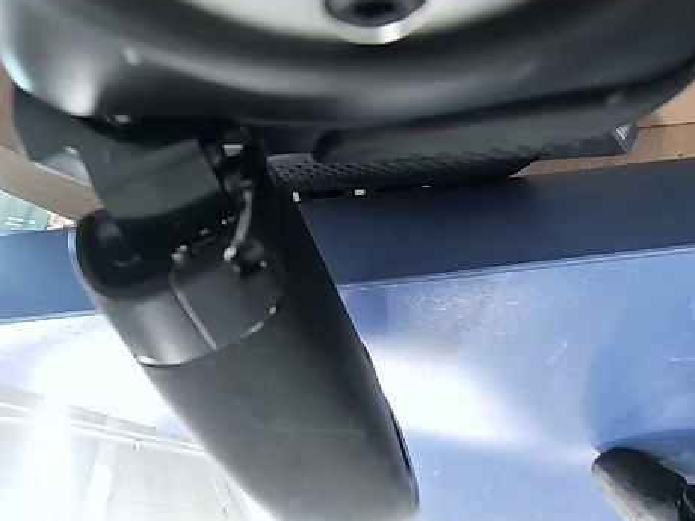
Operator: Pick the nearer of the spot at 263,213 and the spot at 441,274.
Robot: The spot at 263,213.
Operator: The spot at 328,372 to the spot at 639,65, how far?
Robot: 56 millimetres.
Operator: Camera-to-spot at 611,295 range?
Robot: 106 millimetres.
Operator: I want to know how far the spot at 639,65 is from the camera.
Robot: 52 millimetres.
